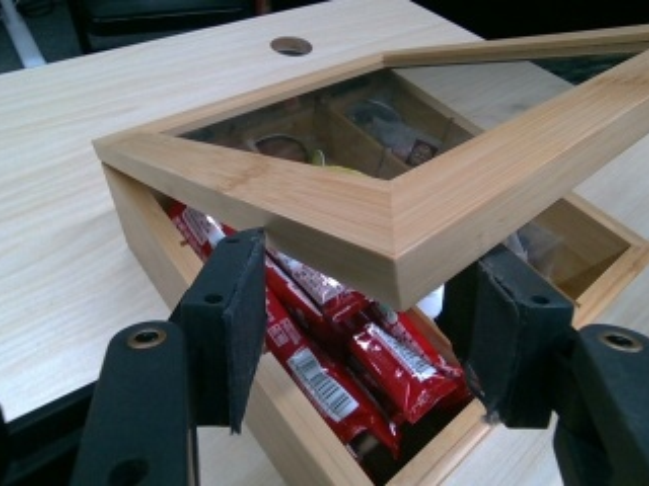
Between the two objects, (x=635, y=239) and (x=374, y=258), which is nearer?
(x=374, y=258)

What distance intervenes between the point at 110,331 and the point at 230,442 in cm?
9.8

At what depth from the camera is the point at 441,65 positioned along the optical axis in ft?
0.981

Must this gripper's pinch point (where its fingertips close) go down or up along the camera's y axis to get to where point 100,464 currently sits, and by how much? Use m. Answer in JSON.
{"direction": "down", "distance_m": 0.016}

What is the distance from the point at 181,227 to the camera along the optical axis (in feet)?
0.748

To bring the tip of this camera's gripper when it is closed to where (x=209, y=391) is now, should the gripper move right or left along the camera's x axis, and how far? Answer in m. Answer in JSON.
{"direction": "left", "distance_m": 0.028}

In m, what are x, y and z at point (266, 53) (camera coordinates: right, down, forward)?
(-0.066, -0.216, 0.500)

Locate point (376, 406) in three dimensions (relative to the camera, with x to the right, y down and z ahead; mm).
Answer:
(22, 69, 185)

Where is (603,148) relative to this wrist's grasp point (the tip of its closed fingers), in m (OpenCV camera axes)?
(0.065, -0.032, 0.002)

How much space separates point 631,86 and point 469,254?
0.110m

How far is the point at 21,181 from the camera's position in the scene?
32.7 centimetres

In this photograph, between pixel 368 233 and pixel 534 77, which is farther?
pixel 534 77

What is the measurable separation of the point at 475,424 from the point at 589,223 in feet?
0.524

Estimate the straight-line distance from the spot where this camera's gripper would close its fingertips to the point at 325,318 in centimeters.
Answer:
8.1

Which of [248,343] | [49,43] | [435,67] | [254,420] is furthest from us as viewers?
[49,43]

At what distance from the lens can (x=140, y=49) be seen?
0.475 meters

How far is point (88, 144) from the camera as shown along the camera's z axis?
0.363 m

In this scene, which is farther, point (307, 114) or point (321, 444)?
point (307, 114)

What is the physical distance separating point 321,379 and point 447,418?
5.6 centimetres

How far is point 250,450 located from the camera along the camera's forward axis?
0.739 ft

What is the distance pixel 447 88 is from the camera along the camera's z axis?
0.267 meters

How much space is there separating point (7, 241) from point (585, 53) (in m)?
0.365

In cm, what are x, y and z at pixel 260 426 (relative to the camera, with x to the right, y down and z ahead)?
(-3.0, 8.6, 20.6)

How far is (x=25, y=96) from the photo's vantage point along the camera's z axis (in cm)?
39.7

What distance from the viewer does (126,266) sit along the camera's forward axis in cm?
28.9

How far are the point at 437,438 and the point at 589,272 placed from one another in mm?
167

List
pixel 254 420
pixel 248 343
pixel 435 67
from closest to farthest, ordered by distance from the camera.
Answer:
pixel 248 343 → pixel 254 420 → pixel 435 67
